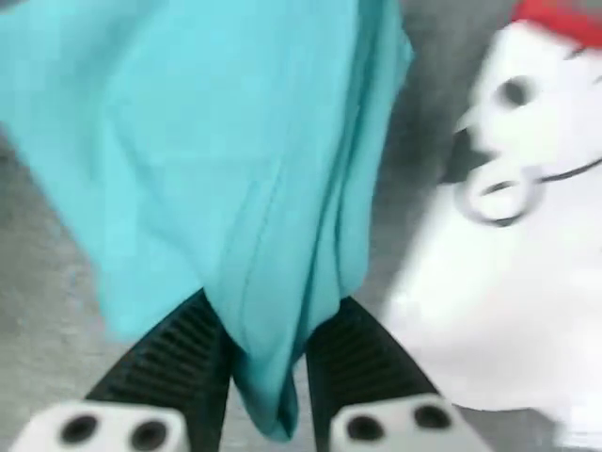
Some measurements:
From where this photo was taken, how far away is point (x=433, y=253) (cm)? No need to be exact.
17 cm, roughly.

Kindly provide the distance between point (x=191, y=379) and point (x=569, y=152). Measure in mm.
Around 149 mm.

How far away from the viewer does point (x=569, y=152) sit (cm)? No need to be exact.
Point (x=569, y=152) sits about 15 cm away.

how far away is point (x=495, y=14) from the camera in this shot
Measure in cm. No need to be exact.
I'd estimate 17 cm.

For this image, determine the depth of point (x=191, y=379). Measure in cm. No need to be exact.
Roughly 9 cm.

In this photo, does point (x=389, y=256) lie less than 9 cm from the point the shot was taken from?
No

